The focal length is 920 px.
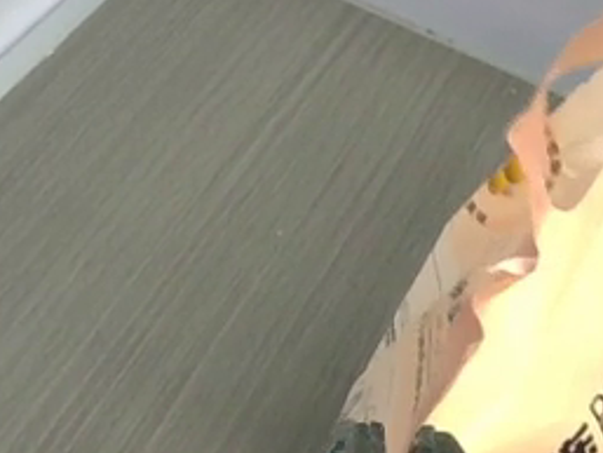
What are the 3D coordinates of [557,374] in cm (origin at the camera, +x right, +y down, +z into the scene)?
(5.7, 3.3, 19.9)

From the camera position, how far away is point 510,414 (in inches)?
7.56

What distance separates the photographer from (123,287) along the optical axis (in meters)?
0.518

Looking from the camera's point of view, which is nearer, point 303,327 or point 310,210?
point 303,327

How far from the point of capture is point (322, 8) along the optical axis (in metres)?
0.664

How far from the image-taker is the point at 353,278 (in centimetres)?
52.8

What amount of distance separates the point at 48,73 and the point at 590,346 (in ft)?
1.572

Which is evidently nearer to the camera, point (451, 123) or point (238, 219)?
point (238, 219)

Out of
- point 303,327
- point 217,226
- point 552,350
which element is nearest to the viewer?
point 552,350

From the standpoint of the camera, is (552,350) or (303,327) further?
(303,327)

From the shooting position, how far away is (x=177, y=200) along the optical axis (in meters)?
0.556

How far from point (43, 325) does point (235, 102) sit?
0.629ft

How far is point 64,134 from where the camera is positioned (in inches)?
22.93

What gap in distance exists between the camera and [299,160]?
22.80 inches

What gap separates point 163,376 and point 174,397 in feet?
0.046

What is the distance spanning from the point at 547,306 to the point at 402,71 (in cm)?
44.7

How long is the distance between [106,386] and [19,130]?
0.603 feet

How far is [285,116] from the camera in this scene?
60.0cm

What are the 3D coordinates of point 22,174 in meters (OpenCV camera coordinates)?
(-0.159, -0.028, 0.562)

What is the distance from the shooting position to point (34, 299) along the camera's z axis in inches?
20.14

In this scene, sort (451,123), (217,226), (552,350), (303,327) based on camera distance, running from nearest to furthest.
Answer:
(552,350), (303,327), (217,226), (451,123)

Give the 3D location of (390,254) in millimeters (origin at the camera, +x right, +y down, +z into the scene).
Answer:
(53, 17, 539)

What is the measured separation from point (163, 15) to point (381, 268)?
0.799 feet
